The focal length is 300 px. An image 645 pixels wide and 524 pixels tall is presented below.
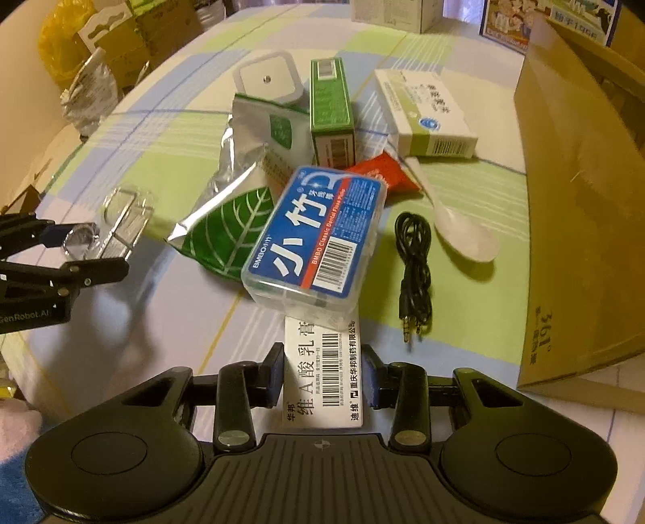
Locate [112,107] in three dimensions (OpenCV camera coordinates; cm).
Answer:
(-78.7, -64.9, 79.8)

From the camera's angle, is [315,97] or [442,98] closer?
[315,97]

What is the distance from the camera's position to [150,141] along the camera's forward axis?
30.3cm

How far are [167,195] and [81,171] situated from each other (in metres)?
0.22

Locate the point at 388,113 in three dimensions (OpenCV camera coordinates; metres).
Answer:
(0.060, -0.150, 0.239)

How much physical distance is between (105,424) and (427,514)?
6.9 cm

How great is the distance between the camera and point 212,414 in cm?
16.6

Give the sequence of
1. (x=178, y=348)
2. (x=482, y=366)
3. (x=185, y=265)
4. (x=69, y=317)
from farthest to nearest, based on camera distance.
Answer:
(x=185, y=265) → (x=178, y=348) → (x=482, y=366) → (x=69, y=317)

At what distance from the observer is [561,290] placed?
0.419 ft

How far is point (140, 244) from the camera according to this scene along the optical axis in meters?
0.23

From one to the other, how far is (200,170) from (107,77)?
105.1 centimetres

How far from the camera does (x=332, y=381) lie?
12.8 cm

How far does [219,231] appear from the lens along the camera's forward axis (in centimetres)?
17.5

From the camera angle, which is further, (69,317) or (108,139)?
(108,139)

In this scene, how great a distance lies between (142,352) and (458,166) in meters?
0.30

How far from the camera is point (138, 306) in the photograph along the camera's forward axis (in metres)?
0.21

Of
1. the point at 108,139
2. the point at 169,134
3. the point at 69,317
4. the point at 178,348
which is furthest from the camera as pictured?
the point at 108,139

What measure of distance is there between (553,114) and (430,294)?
0.17m

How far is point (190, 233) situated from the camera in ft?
0.57

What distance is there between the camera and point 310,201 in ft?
0.51

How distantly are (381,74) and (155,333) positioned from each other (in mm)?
316

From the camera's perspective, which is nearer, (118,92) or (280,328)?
(280,328)

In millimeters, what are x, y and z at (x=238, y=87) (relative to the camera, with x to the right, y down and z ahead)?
(-85, -197, 257)
